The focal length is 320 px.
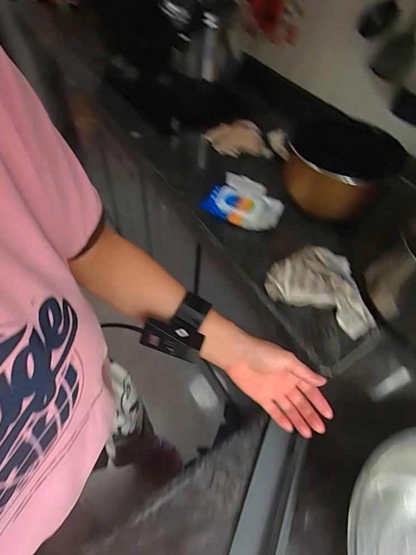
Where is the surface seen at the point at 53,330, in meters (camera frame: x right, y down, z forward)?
(-0.099, 0.034, 0.203)

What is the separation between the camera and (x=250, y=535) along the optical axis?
0.470 m

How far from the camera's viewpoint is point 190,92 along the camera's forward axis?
104.9 cm

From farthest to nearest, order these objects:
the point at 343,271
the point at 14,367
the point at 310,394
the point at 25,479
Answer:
1. the point at 343,271
2. the point at 310,394
3. the point at 25,479
4. the point at 14,367

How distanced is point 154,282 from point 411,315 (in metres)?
0.493

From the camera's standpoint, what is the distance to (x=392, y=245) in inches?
25.47

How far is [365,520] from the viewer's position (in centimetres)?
40.7

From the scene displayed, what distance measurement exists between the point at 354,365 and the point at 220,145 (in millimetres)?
690

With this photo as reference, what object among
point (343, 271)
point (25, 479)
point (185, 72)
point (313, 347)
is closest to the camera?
point (25, 479)

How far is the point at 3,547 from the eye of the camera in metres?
0.212

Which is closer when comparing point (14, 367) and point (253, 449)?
point (14, 367)

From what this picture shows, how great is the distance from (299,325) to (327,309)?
66mm

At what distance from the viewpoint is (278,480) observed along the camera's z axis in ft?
1.611

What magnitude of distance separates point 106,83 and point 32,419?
1.260m

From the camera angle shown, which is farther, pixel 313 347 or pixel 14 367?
pixel 313 347

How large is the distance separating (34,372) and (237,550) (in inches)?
18.11

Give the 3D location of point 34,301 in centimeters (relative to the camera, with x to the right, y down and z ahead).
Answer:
(-10.4, 1.5, 19.1)

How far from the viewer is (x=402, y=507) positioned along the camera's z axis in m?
0.424

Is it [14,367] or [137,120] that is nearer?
[14,367]

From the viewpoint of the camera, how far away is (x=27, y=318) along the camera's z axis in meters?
0.185

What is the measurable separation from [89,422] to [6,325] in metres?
0.124

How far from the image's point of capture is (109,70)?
1.158m

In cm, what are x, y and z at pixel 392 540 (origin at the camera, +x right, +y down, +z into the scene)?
(23.5, 33.4, 40.4)
